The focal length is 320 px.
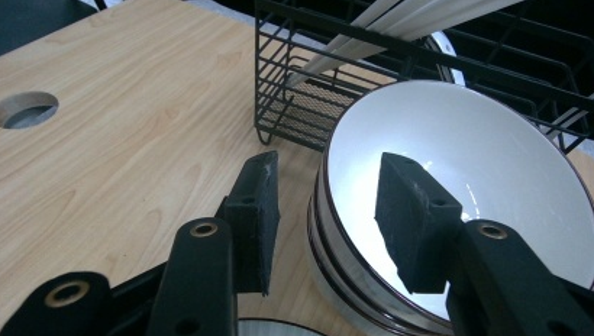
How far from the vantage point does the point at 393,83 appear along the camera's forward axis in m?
0.153

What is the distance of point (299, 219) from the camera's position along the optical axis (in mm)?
243

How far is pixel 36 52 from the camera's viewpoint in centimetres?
33.1

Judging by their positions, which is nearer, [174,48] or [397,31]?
[397,31]

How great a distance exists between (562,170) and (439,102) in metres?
0.065

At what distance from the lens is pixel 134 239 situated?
0.218 meters

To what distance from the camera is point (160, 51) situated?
0.357 metres

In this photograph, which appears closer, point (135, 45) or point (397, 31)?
point (397, 31)

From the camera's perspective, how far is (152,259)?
0.692ft

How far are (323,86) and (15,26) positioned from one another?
0.741m

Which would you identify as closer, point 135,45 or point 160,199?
point 160,199

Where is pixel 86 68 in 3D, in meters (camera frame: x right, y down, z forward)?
(-0.217, -0.102, 0.324)

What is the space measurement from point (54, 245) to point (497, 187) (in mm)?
275

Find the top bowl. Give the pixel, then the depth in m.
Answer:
[491,183], 0.167 m

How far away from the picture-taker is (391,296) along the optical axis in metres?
0.094

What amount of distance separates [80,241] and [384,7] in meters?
0.237

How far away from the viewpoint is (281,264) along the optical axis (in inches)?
8.63

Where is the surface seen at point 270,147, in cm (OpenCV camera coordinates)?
(-2.4, -1.9, 28.6)
